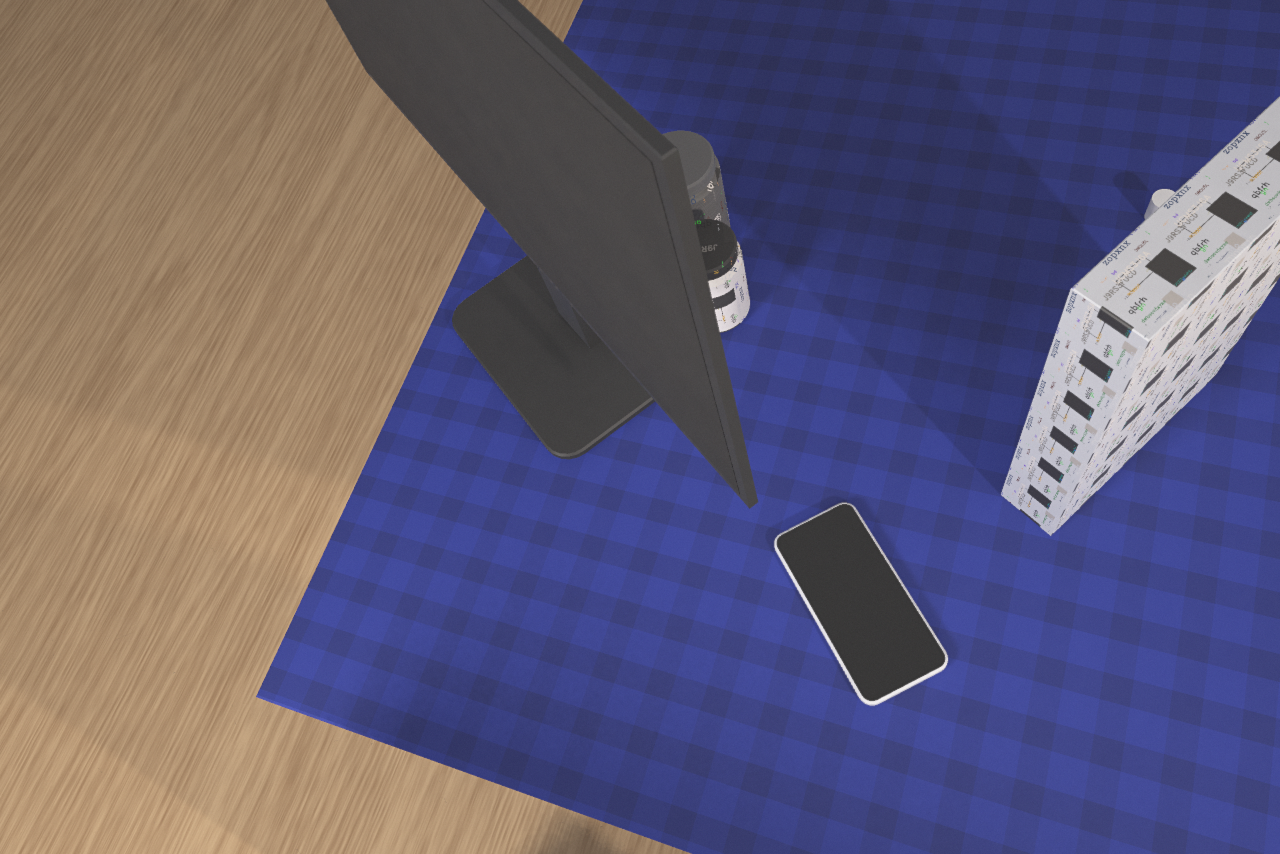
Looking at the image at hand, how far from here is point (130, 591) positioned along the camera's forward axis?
5.889ft

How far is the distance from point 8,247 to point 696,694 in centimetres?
212.8

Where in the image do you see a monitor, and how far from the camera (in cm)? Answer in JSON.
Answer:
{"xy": [570, 220], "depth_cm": 60.6}

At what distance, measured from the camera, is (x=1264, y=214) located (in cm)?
56.0

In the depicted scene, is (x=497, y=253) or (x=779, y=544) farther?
(x=497, y=253)

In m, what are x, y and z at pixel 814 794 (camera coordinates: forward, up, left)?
(0.760, -0.277, -0.131)

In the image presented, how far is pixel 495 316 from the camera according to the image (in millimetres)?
997

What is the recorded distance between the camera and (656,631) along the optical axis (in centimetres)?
83.7

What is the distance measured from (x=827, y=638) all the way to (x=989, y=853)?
0.19 metres

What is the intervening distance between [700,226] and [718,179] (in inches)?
2.28

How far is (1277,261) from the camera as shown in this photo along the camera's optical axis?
65.8 centimetres

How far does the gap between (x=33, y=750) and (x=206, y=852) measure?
1.275 feet

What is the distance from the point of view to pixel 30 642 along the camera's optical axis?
1788mm

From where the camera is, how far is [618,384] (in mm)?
936

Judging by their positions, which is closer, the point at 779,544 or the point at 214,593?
the point at 779,544

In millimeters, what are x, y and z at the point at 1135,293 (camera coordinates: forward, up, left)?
(554, 73, -272)

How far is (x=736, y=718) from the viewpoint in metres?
0.80
